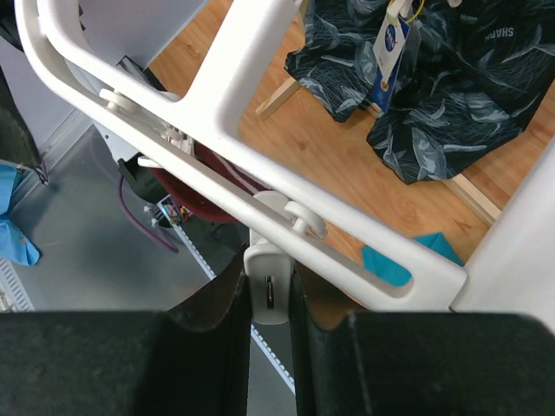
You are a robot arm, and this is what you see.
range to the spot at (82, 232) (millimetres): 668
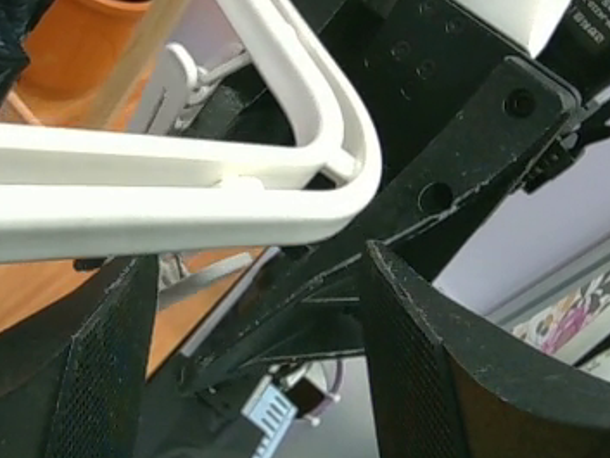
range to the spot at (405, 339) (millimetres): 107
